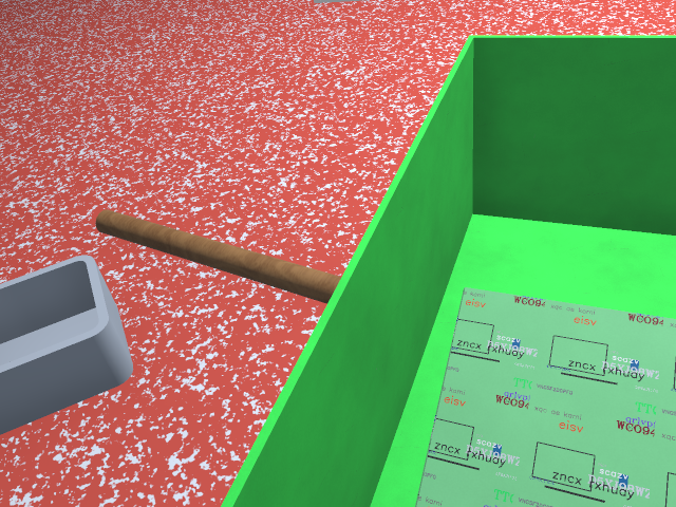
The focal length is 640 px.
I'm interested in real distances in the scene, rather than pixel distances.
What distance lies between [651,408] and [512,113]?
290 mm

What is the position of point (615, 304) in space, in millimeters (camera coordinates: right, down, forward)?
(208, 38, 487)

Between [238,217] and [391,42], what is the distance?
1.448ft

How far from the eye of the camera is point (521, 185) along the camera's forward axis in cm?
55.7

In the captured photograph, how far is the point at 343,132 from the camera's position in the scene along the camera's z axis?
0.752 m

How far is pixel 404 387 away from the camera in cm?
42.8

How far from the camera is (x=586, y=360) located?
1.012 feet

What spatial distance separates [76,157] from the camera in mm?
794

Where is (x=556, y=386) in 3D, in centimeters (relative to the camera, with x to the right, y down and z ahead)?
(10.3, 6.3, 30.6)

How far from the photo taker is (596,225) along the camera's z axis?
55.7 centimetres

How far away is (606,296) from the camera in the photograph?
1.622 ft

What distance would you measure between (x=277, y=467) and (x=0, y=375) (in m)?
0.288

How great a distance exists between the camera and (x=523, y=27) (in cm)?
91.7
